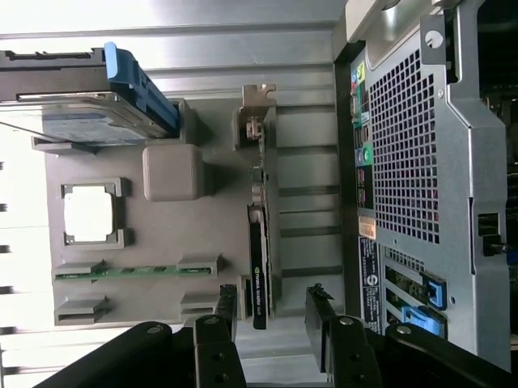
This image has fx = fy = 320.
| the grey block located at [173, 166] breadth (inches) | 1.2 |
